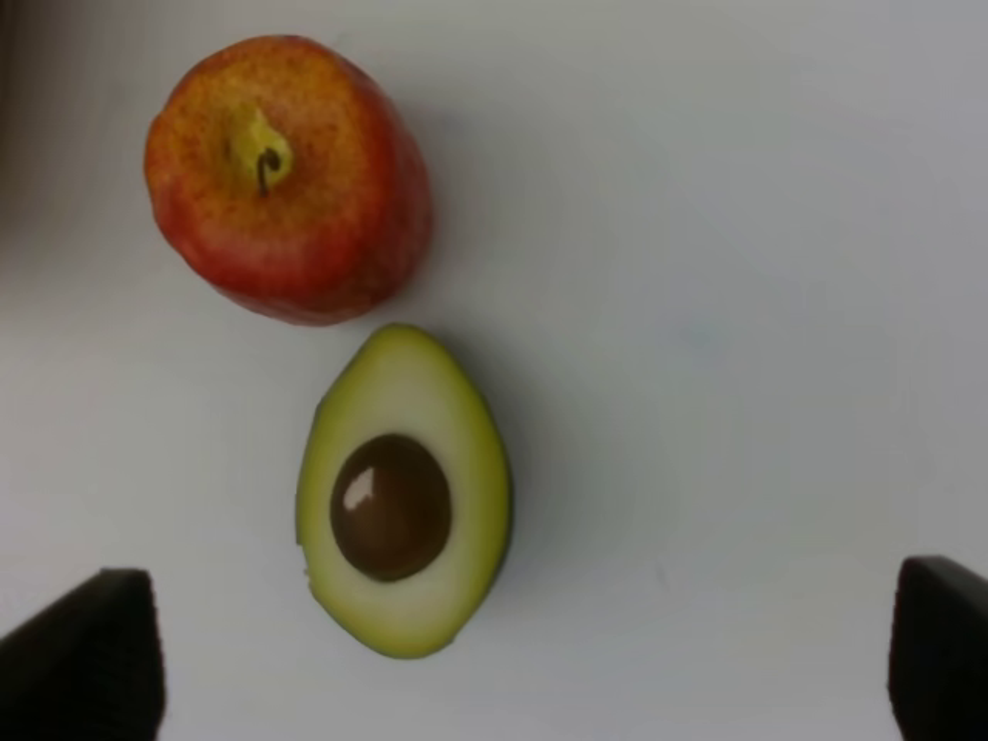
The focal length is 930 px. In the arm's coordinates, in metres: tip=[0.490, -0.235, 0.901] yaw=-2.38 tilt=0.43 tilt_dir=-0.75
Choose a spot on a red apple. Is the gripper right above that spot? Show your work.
Red apple: pixel (289, 176)
Spot straight below the gripper: (520, 491)
Error right in the image ≈ -0.060 m
Error up in the image ≈ 0.088 m
Image right, in the arm's axes = (cos(yaw), sin(yaw)) = (cos(-2.38), sin(-2.38)) = (-0.724, -0.690)
Image up, in the arm's axes = (-sin(yaw), cos(yaw)) = (0.690, -0.724)
Move = error right · image right + error up · image up = -0.060 · (-0.724, -0.690) + 0.088 · (0.690, -0.724) = (0.104, -0.022) m
Goal = tip + move = (0.490, -0.235) + (0.104, -0.022) = (0.594, -0.257) m
Distance to move = √(0.104² + (-0.022)²) = 0.106 m
Lined up (within 0.02 m)? 0.106 ≥ 0.02, so no
